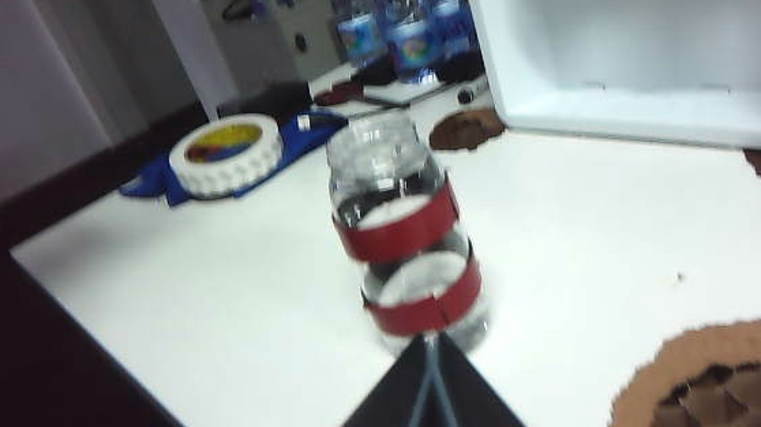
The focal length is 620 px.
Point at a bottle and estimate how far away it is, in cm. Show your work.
Location: (407, 23)
Opposite edges: (380, 19), (428, 5)
Span in pixels = sqrt((428 - 380)**2 + (19 - 5)**2) = 50 px
True span ~ 6.3 cm
Depth = focal length * true span / span in pixels = 620 * 6.3 / 50 = 78.1 cm
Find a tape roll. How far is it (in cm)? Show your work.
Location: (235, 150)
Opposite edges: (176, 175), (279, 135)
Span in pixels = sqrt((279 - 176)**2 + (175 - 135)**2) = 110 px
True span ~ 11.3 cm
Depth = focal length * true span / span in pixels = 620 * 11.3 / 110 = 63.7 cm
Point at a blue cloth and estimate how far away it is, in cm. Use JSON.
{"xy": [156, 180], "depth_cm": 72.3}
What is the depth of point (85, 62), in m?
3.778
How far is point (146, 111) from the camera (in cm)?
408.8
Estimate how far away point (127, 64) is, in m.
3.951
